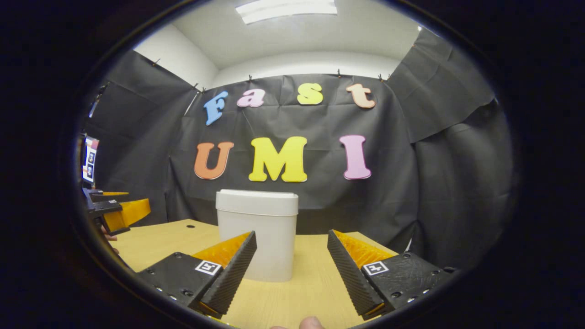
pixel column 285, row 212 range from camera: 12.0 inches.
distance between pixel column 285, row 212 and pixel column 198, row 241: 21.3 inches.
pixel column 198, row 241 camera depth: 19.2 inches.
distance camera to pixel column 382, row 120: 30.8 inches.
